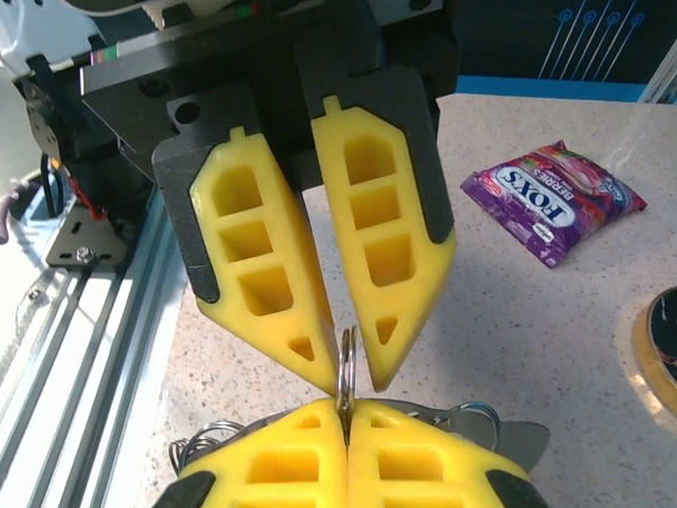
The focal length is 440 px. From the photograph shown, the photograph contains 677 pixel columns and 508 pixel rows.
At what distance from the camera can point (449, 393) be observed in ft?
1.110

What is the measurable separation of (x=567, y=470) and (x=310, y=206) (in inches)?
12.80

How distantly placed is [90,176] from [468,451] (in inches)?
16.11

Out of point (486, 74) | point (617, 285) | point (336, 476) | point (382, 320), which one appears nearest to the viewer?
point (336, 476)

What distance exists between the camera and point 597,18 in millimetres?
638

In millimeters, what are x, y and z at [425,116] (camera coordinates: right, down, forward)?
(20, -31, 98)

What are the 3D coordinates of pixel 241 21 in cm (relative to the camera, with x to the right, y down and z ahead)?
(-2.4, -5.7, 10.8)

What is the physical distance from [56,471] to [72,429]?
28 mm

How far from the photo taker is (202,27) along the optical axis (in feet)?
0.359

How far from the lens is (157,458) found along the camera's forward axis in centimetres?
29.5

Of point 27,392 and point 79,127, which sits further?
point 79,127

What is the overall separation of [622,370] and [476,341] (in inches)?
4.93

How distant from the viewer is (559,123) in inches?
23.92

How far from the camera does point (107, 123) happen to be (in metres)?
0.112

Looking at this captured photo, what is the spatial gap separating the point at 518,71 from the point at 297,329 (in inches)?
29.05

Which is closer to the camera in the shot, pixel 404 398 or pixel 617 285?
pixel 404 398

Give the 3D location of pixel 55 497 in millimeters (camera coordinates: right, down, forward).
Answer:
(-184, 158, 279)

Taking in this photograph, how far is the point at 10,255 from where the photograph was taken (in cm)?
39.9

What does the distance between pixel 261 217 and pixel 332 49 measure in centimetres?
4.3

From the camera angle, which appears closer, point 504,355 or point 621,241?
point 504,355

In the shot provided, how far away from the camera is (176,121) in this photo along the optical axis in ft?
0.352

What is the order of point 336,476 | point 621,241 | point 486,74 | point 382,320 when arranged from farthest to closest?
point 486,74 → point 621,241 → point 382,320 → point 336,476

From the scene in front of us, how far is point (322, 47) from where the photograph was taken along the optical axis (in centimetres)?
10.2
